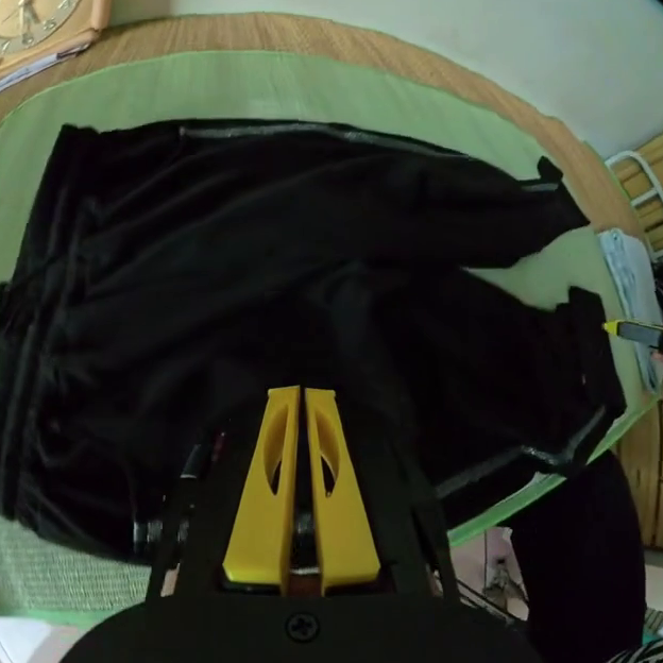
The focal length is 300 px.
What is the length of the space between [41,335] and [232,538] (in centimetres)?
19.1

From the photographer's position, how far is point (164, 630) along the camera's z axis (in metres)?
0.029

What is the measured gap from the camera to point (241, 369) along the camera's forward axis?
7.33 inches

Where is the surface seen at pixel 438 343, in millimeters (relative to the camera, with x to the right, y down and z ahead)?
(87, 7, 238)

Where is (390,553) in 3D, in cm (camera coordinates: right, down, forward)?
(1.5, 5.0, 5.6)

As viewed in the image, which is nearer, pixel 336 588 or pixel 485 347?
pixel 336 588

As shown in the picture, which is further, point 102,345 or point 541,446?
point 541,446

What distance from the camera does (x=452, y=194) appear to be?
0.296 metres

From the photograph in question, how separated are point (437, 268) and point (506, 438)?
16.2cm

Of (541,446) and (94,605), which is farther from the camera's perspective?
(541,446)

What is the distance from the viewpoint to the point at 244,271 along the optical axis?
19.6 centimetres

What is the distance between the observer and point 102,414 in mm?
142

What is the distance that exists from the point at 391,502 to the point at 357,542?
1.6 centimetres

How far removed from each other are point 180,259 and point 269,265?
0.060 m

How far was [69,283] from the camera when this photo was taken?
155 millimetres

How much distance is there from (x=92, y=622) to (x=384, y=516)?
237 mm

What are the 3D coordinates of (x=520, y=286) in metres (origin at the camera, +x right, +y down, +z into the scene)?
(0.220, -0.062, 0.317)

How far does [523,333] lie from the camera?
275mm

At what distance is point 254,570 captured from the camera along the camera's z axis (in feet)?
0.160

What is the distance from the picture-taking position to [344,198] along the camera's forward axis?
0.766ft

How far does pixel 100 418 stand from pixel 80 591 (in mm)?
133

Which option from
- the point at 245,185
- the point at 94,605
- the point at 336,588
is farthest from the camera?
the point at 245,185

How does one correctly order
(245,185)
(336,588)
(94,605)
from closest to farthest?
1. (336,588)
2. (94,605)
3. (245,185)
